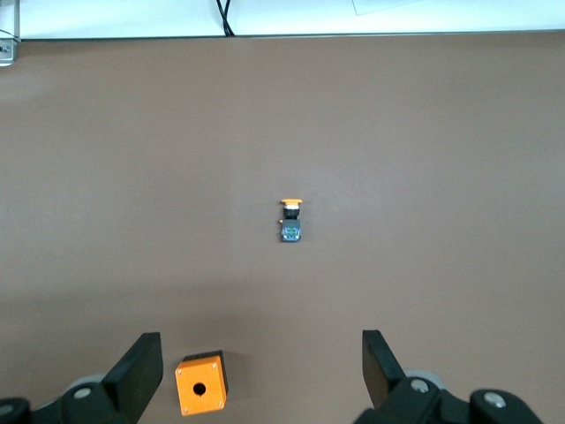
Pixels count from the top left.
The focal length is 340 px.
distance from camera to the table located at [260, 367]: 63.3 cm
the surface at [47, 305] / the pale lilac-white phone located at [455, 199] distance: not visible
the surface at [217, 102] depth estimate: 65.5 cm
